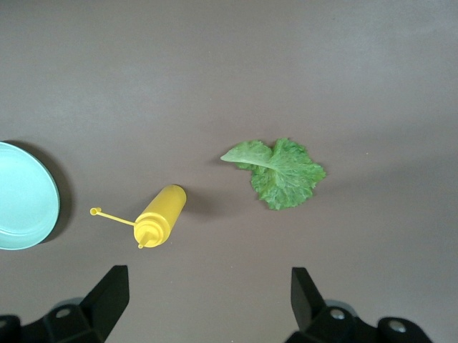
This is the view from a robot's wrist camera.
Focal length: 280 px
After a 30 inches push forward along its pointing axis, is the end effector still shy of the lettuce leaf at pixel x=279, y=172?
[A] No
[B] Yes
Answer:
A
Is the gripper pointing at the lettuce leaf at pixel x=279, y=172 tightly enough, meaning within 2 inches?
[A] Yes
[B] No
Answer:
B
